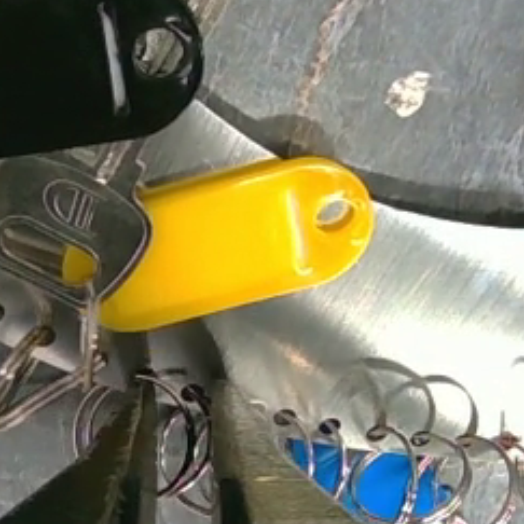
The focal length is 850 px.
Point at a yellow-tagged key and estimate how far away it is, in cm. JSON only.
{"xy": [257, 231], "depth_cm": 12.8}
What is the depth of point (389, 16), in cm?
12.3
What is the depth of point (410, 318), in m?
0.150
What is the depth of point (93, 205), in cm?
11.7
